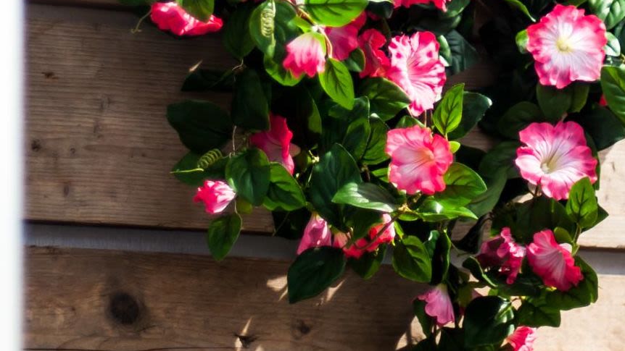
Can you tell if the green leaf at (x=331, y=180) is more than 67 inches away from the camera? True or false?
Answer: false
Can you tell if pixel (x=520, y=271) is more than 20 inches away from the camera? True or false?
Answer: true
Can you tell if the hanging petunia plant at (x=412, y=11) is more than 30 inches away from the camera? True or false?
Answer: true
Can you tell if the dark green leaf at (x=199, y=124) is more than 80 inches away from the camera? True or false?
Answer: false
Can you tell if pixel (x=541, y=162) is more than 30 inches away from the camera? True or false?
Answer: true
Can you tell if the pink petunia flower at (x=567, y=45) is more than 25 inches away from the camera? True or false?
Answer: true
